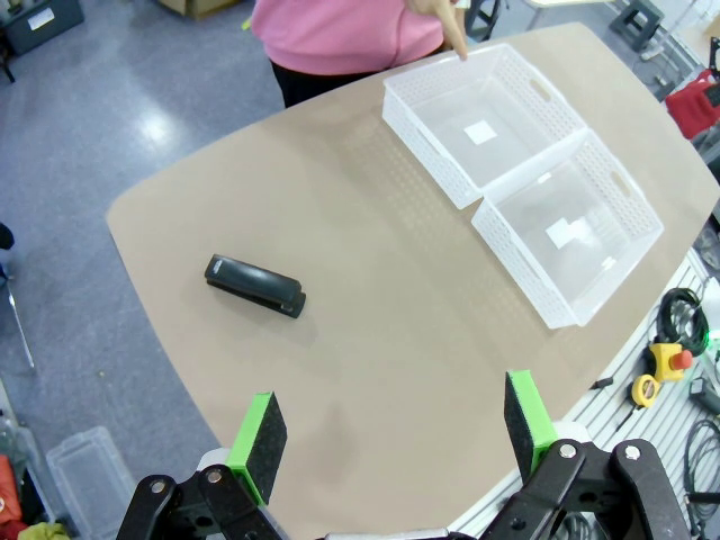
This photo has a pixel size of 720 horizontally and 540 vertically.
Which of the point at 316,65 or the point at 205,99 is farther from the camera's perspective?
the point at 205,99

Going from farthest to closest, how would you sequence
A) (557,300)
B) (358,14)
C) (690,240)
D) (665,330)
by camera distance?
1. (665,330)
2. (690,240)
3. (358,14)
4. (557,300)

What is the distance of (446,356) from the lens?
0.50 metres

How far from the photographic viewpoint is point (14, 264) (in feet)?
4.15

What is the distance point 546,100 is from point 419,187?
0.999 feet

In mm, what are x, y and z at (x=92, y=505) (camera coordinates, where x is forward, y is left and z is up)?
(1041, 940, -799)

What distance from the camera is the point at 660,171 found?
27.59 inches

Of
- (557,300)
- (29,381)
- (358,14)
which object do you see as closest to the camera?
(557,300)

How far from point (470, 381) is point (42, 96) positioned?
7.843 feet

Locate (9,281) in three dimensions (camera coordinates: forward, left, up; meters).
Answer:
(1.232, 1.453, -0.021)

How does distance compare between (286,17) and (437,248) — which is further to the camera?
(286,17)

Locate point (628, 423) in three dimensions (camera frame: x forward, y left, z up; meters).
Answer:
(0.648, -0.525, -0.289)

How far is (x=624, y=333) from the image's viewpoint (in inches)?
21.82

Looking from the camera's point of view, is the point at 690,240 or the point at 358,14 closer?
the point at 358,14

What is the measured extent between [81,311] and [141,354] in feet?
1.02

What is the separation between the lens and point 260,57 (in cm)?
176.7

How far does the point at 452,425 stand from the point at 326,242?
28.0cm

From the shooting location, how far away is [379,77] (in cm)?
62.8

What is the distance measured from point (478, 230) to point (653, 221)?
0.32 m

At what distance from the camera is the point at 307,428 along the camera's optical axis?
0.45 m

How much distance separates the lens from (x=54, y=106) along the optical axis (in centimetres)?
152.9

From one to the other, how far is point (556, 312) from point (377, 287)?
23.9 cm

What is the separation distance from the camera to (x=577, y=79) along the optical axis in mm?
743
